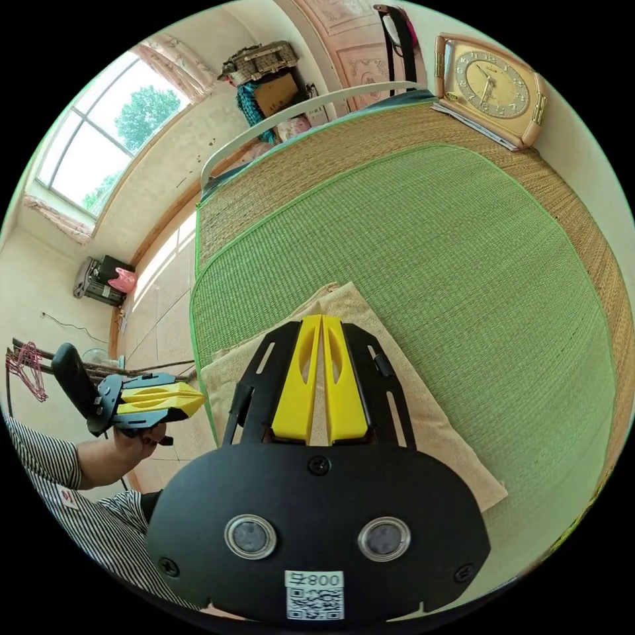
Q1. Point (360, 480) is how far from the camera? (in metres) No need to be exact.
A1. 0.04

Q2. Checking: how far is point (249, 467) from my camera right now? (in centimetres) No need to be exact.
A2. 4

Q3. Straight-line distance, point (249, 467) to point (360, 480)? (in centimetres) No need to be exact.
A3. 3

